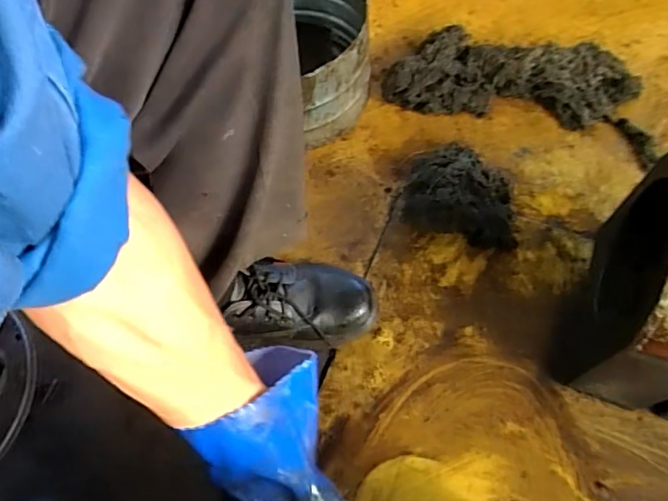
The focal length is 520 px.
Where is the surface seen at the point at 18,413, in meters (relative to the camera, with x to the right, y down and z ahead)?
(-0.342, 0.176, 0.564)

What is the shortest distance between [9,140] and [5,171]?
0.049ft

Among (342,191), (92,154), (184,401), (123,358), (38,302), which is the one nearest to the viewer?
(92,154)

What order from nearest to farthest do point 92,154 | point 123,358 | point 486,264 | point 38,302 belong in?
point 92,154 < point 38,302 < point 123,358 < point 486,264

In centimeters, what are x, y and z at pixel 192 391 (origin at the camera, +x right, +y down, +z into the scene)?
(-9.7, 9.7, 36.0)

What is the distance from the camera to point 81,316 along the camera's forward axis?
0.304 meters

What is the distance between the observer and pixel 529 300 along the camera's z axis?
2.185ft

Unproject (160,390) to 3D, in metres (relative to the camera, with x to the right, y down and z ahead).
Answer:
(-0.117, 0.095, 0.351)

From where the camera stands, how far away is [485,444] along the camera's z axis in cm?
60.1

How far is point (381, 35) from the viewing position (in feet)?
3.005

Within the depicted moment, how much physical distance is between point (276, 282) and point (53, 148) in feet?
1.391

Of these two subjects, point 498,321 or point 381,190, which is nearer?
point 498,321

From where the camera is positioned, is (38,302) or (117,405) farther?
(117,405)

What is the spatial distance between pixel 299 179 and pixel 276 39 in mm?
174

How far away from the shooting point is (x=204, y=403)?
1.210ft

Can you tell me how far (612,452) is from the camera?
0.590 m

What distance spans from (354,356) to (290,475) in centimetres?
25.1

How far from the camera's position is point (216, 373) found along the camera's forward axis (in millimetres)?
365

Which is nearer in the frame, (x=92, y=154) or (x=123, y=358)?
(x=92, y=154)

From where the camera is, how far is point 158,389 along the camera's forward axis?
1.147 feet

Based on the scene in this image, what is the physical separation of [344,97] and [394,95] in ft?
0.341

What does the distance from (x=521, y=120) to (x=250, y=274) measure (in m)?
0.493

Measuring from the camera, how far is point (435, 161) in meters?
0.709
